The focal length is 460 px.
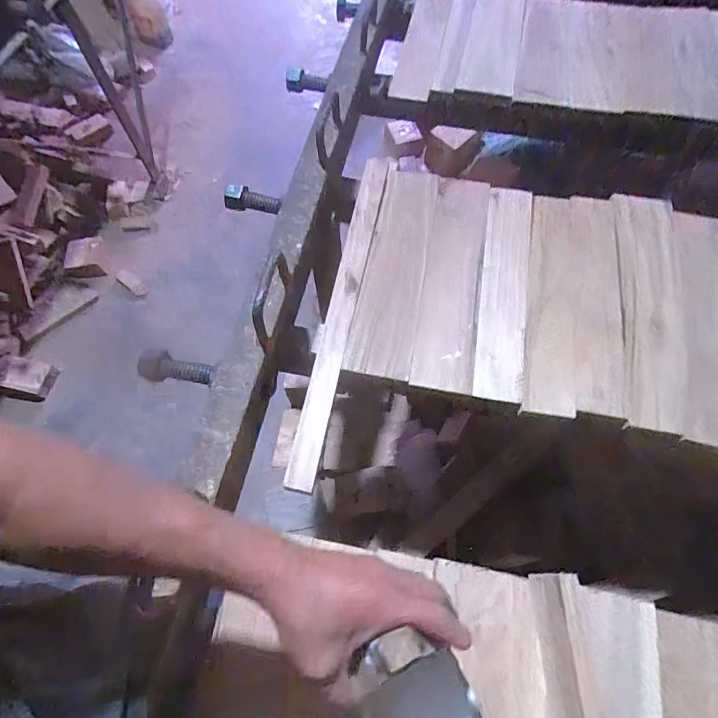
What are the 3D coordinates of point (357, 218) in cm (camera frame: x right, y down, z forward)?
(-0.3, -23.7, 76.7)

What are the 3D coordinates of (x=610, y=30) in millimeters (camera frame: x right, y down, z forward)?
(544, -709, 983)

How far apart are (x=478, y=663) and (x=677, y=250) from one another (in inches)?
27.05

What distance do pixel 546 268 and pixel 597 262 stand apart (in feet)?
0.28

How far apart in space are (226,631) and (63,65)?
2390mm

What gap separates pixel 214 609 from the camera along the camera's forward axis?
50.7 centimetres

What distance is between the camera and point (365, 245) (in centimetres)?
75.3

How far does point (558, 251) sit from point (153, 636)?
0.78m

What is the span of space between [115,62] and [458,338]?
2.11 meters

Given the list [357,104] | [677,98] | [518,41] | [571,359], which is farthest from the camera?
[518,41]

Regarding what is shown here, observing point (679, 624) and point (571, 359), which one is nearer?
point (679, 624)

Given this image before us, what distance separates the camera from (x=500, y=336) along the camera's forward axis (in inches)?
26.53

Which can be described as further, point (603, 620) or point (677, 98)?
point (677, 98)

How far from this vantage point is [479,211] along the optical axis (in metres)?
0.79

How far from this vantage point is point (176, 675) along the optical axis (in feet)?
1.58

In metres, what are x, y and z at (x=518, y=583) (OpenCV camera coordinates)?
(0.181, 0.254, 0.515)

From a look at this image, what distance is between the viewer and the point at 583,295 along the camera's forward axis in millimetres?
714

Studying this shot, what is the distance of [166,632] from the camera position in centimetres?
49.7

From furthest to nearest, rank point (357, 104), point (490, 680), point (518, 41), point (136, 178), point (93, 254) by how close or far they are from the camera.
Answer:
point (136, 178) → point (93, 254) → point (518, 41) → point (357, 104) → point (490, 680)

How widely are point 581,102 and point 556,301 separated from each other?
52.6 cm

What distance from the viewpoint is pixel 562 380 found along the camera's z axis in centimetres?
63.9

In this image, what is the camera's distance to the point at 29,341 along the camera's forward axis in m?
1.48
